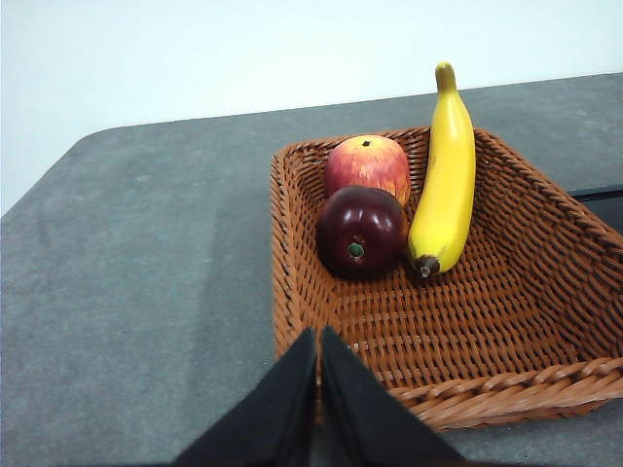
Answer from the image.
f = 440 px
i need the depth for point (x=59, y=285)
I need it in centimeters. 35.5 centimeters
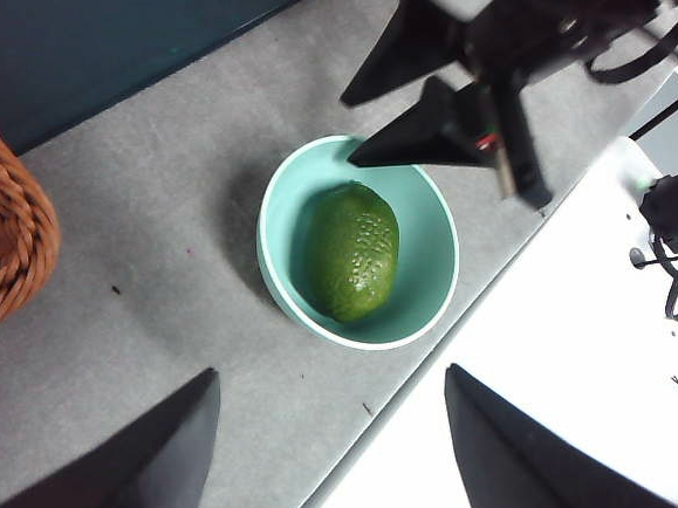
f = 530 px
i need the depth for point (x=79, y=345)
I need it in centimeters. 26.6 centimeters
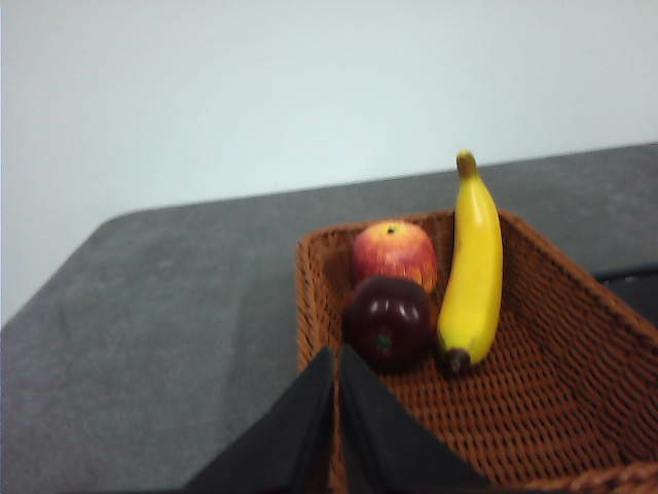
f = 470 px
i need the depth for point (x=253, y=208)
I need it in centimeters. 68.1 centimeters
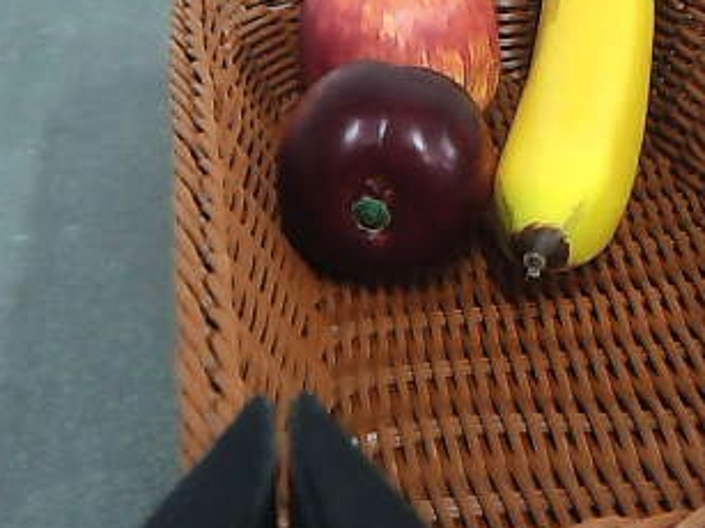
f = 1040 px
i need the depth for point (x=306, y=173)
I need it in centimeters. 29.8 centimeters
